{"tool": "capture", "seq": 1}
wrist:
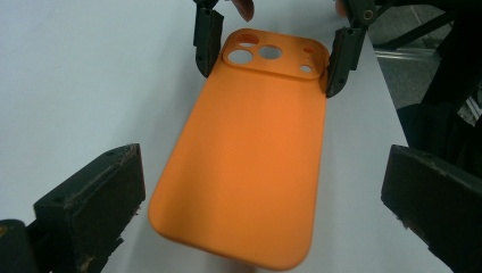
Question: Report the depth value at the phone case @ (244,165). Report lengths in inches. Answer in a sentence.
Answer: From where the picture was taken, the phone case @ (244,165) is about 4.7 inches away.

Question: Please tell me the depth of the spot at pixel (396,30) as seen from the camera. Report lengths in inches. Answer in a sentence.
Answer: From the lens, the spot at pixel (396,30) is about 58.2 inches away.

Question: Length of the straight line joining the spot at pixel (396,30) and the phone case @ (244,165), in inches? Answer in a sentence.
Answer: From the spot at pixel (396,30) to the phone case @ (244,165) it is 69.9 inches.

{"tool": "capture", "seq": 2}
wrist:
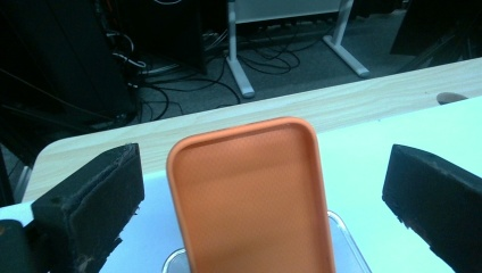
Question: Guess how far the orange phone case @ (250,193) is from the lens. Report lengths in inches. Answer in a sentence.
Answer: The orange phone case @ (250,193) has a depth from the camera of 5.4 inches.

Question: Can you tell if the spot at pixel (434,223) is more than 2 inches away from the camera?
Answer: yes

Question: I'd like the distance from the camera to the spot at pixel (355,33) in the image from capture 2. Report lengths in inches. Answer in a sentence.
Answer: The estimated depth of the spot at pixel (355,33) in the image from capture 2 from the camera is 73.5 inches.

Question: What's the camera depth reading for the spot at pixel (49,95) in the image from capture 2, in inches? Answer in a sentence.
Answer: The estimated depth of the spot at pixel (49,95) in the image from capture 2 from the camera is 39.7 inches.

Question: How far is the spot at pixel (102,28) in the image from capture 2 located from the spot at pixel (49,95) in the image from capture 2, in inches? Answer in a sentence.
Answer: From the spot at pixel (102,28) in the image from capture 2 to the spot at pixel (49,95) in the image from capture 2 it is 14.5 inches.

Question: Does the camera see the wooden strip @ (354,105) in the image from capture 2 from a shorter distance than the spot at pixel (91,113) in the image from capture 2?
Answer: yes

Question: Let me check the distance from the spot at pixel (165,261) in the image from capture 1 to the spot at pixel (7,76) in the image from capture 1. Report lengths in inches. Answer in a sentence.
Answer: The actual distance between the spot at pixel (165,261) in the image from capture 1 and the spot at pixel (7,76) in the image from capture 1 is close to 9.6 inches.

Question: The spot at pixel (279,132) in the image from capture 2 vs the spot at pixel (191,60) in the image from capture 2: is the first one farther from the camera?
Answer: no

